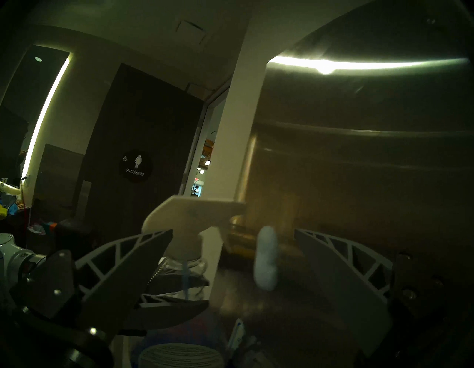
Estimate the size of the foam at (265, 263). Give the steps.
True size: about 7.0 cm
Endpoints: (264, 290), (267, 225)
Size in pixels = sqrt((267 - 264)^2 + (290 - 225)^2) = 65 px
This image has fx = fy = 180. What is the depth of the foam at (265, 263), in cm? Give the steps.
Distance from the camera = focal length * true size / size in pixels = 180 * 7.0 / 65 = 19.4 cm
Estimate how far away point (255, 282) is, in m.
0.200
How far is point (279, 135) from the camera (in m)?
0.232
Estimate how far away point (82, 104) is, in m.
1.470
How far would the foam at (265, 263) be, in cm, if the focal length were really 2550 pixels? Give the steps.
Distance from the camera = focal length * true size / size in pixels = 2550 * 7.0 / 65 = 274.6 cm
